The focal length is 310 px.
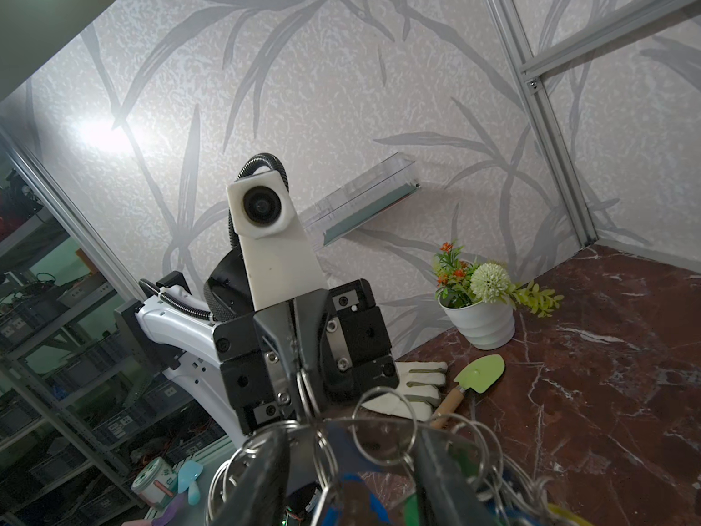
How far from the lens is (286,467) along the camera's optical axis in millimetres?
87

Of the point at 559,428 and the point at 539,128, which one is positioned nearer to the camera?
the point at 559,428

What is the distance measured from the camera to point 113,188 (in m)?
0.721

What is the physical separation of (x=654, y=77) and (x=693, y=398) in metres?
0.417

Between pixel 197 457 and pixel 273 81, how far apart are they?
98.4cm

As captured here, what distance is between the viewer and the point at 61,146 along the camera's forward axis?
0.694 m

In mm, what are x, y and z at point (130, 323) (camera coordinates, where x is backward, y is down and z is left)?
(-382, 71, 277)

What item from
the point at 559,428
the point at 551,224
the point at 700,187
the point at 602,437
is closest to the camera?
the point at 602,437

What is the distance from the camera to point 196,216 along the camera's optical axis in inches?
29.33

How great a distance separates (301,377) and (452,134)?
0.725 meters

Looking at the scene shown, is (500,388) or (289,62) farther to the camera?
(289,62)

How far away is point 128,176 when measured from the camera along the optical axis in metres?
0.716

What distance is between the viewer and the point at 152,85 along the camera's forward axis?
668 mm

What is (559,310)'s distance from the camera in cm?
60.3

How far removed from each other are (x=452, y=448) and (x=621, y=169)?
29.13 inches

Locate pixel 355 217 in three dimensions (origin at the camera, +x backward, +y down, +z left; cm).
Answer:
(-65.9, -9.0, -0.8)

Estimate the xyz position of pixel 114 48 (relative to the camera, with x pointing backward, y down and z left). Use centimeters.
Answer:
(-64.7, -42.5, 49.8)

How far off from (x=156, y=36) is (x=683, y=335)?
1050 millimetres

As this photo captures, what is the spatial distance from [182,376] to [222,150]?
482 mm

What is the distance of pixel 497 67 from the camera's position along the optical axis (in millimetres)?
679

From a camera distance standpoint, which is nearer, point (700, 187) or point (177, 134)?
point (700, 187)

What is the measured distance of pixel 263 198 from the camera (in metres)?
0.176

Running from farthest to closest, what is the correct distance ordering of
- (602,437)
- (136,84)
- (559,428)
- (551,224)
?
1. (551,224)
2. (136,84)
3. (559,428)
4. (602,437)
